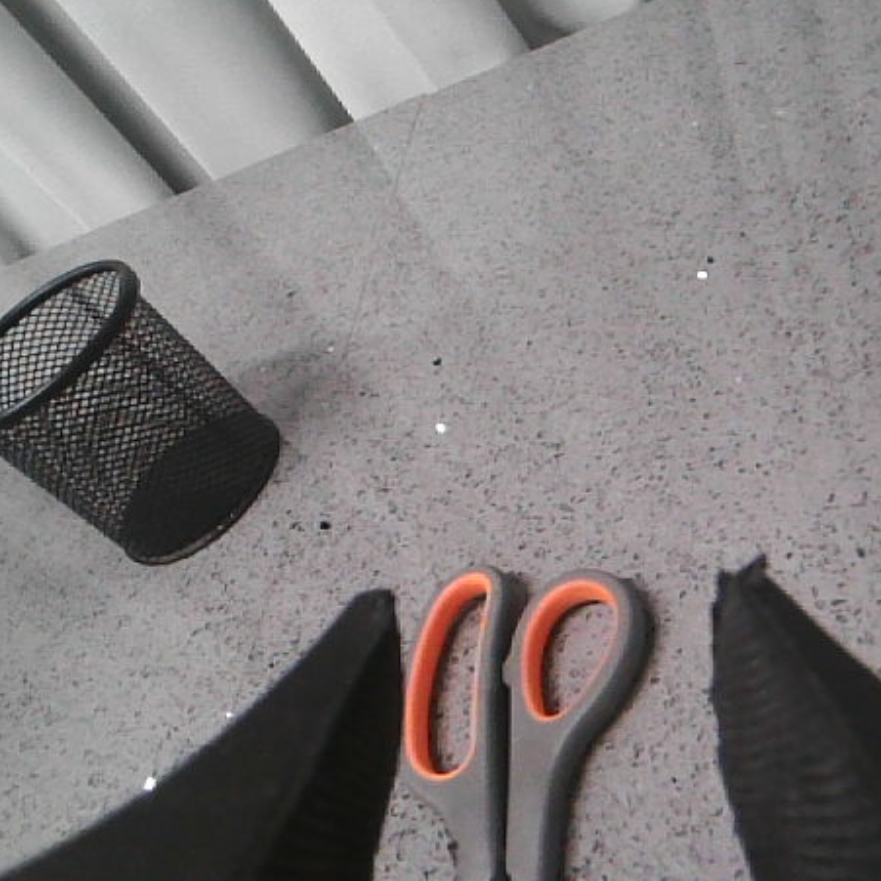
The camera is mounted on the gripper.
Gripper needs to go left or right to reach the scissors at (504, 801)?
Left
Please tell me the depth of the scissors at (504, 801) as seen from the camera.
25.6 centimeters
Hand frame: the scissors at (504, 801)'s up/down offset from the tool axis?
Down 12.1 centimeters
